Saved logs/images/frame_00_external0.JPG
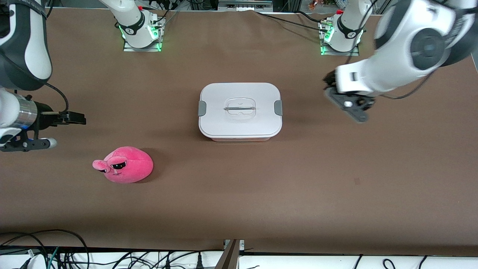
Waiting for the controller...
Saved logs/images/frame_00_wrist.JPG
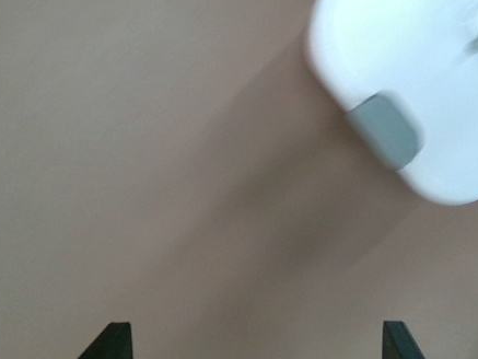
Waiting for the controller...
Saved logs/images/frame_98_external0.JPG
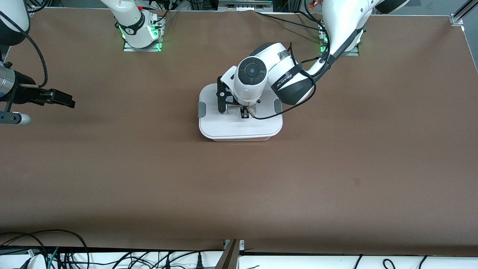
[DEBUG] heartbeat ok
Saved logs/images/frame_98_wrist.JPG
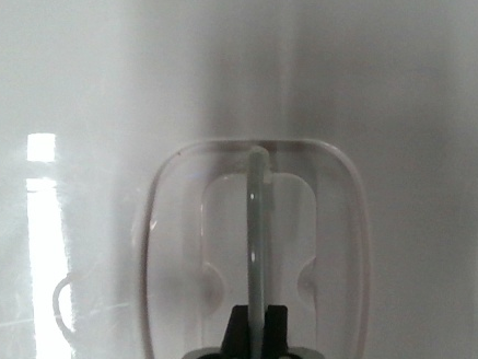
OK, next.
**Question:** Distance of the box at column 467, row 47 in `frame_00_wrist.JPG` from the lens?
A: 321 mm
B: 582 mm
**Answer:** A

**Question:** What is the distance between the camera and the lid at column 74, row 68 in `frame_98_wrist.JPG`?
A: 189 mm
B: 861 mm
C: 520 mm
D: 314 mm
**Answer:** A

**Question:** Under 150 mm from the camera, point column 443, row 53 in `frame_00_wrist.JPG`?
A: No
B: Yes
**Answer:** A

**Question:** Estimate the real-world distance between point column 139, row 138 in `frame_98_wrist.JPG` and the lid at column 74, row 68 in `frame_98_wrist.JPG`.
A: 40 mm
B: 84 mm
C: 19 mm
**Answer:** A

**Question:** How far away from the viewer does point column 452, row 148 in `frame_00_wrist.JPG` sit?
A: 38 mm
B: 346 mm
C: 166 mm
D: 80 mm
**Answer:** B

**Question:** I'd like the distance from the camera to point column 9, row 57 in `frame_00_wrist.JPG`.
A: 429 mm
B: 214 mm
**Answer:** A

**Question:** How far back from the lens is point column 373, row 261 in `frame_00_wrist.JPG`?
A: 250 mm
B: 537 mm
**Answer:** B

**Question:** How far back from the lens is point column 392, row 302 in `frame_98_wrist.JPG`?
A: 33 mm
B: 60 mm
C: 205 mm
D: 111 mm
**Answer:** C

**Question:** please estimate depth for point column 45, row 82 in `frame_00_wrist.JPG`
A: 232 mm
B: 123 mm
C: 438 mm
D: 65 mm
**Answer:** C

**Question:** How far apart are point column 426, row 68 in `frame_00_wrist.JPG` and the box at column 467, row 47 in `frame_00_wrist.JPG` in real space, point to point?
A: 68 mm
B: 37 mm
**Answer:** B

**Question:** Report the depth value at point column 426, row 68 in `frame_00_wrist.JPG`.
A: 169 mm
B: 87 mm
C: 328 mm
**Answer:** C

